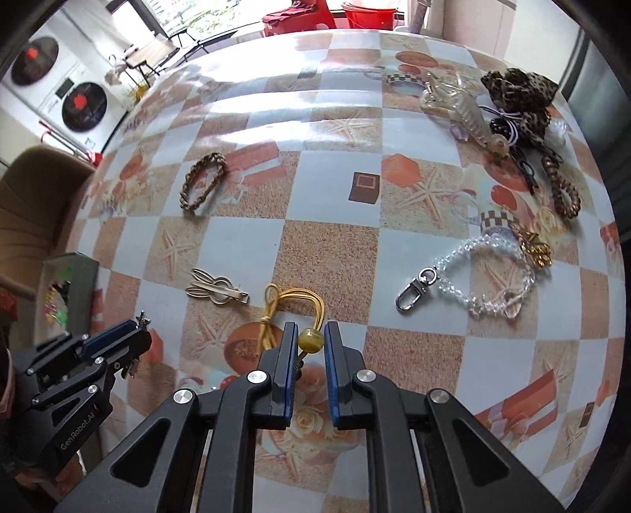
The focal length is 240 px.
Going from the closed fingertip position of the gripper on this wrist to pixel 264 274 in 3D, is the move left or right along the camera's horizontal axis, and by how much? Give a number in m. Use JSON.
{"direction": "left", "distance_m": 0.032}

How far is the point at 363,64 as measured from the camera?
196mm

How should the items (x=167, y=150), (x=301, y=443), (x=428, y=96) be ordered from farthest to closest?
(x=167, y=150) > (x=428, y=96) > (x=301, y=443)

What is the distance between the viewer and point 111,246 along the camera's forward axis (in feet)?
0.693

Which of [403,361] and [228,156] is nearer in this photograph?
[403,361]

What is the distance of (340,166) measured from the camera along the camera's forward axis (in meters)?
0.171

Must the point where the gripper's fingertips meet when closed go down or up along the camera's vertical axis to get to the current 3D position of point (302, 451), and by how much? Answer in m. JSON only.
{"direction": "down", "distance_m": 0.083}

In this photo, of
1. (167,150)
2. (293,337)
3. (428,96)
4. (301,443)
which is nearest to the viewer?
(293,337)

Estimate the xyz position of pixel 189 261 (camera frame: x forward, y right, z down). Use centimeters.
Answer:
(17.8, -9.6, -0.7)

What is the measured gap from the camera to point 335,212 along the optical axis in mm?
163

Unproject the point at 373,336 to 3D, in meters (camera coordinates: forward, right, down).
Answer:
(0.138, 0.038, 0.040)

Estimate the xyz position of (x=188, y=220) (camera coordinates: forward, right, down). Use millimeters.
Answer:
(189, -105, -43)

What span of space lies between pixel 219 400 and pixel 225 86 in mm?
336

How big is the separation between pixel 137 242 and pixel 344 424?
0.795 ft

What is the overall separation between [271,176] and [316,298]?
0.340ft

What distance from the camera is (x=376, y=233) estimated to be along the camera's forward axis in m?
0.154

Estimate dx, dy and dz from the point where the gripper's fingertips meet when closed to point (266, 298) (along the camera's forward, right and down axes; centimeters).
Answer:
(2.8, -3.0, -1.8)

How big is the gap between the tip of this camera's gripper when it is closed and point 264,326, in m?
0.036

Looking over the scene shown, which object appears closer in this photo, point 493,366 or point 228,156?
point 493,366

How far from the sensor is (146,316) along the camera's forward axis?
0.576 feet

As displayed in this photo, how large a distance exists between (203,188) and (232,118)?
9.2cm

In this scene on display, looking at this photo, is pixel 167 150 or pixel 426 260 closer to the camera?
pixel 426 260

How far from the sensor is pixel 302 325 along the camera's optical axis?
0.488 ft

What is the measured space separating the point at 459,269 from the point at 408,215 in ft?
0.164

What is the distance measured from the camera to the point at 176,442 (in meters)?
0.043

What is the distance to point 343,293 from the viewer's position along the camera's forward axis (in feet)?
0.487

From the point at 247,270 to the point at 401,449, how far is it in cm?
14.5
